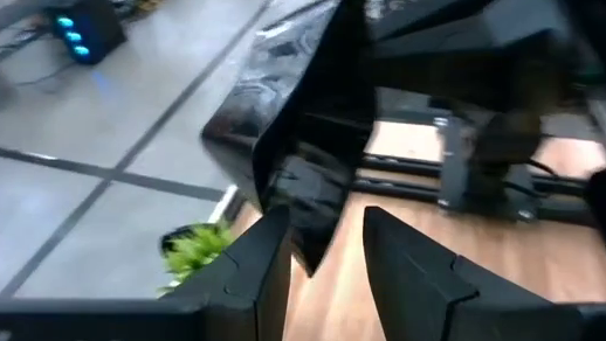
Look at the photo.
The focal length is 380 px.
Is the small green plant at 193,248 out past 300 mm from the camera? Yep.
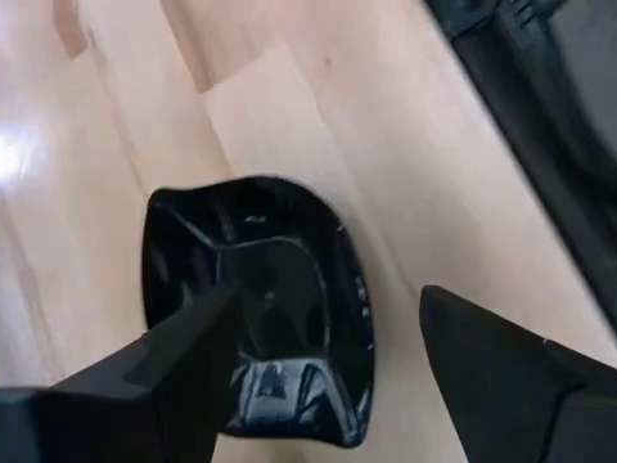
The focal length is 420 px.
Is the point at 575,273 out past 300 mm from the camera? Nope.
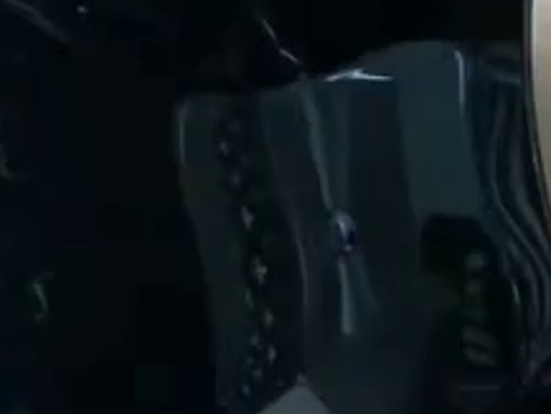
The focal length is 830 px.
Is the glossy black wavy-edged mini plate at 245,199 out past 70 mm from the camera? Yep.
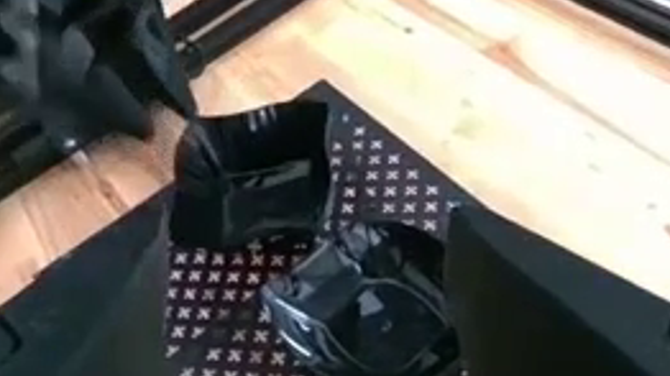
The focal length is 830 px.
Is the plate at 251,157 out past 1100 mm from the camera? Nope.
